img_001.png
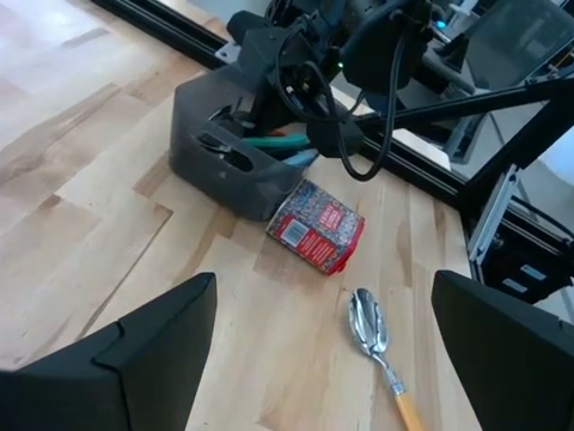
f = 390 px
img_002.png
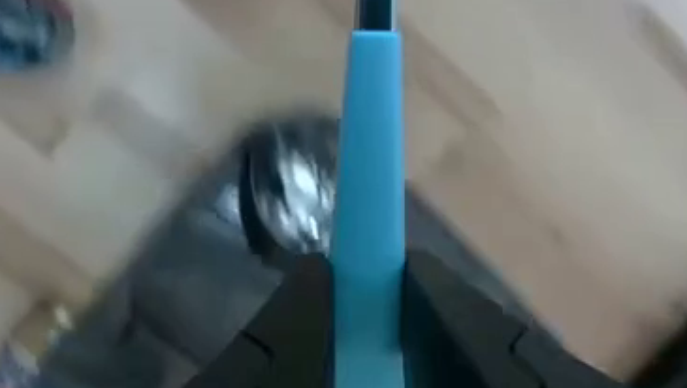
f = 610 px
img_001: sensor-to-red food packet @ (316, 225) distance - 36.4 centimeters
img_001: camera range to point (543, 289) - 65.3 centimeters
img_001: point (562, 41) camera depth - 147.4 centimeters
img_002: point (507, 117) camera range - 27.7 centimeters
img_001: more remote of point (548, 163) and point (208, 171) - Point (548, 163)
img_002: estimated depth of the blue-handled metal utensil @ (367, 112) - 10.0 centimeters
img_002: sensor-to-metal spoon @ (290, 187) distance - 24.1 centimeters
